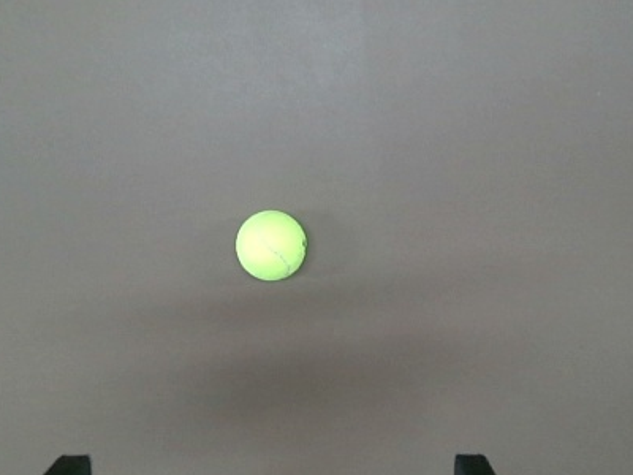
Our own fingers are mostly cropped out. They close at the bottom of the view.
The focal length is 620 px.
1. Which way is the tennis ball located at x=271, y=241 from the fingertips, left or right, and how far? Use m. Roughly is fine.
Left by 0.03 metres
2. Ignoring left-right and up-down, how far ahead of the fingers along the approach axis is the tennis ball located at x=271, y=241? Use m. Roughly is fine.
Approx. 0.39 metres
